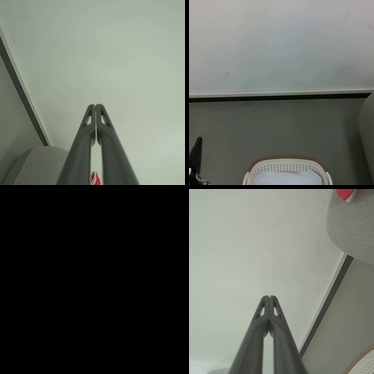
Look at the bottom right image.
sensor-to-point (209, 238) distance - 21.4 inches
sensor-to-point (213, 275) distance - 24.2 inches
sensor-to-point (325, 318) distance - 32.3 inches
sensor-to-point (221, 220) distance - 20.7 inches
sensor-to-point (236, 219) distance - 21.0 inches
sensor-to-point (247, 208) distance - 20.7 inches
range point (213, 275) to point (221, 220) - 10.4 inches
